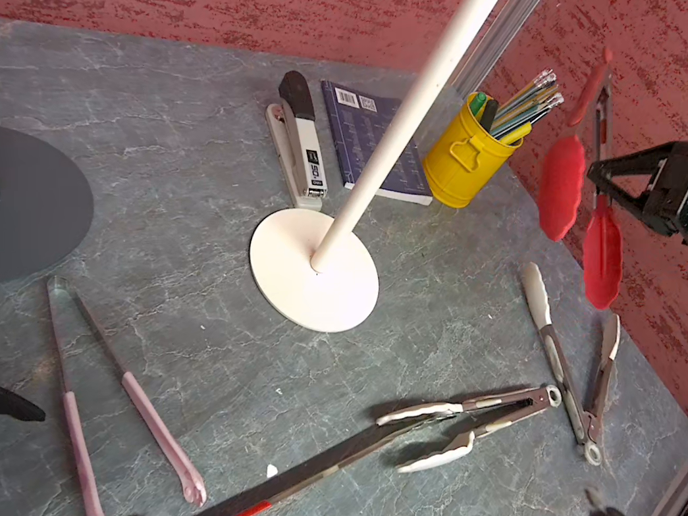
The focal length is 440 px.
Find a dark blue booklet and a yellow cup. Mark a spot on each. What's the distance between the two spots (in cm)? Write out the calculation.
Dark blue booklet: pixel (360, 114), depth ≈ 63.0 cm
Yellow cup: pixel (465, 158), depth ≈ 57.7 cm
Gap in the image plane ≈ 15.6 cm
Depth gap = 63.0 − 57.7 = 5.3 cm
Straight-line distance = √(gap in the image plane² + depth gap²) = √(15.6² + 5.3²) = 16.5 cm
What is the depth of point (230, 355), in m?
0.37
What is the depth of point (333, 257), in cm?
43.7
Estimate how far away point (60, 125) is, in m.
0.40
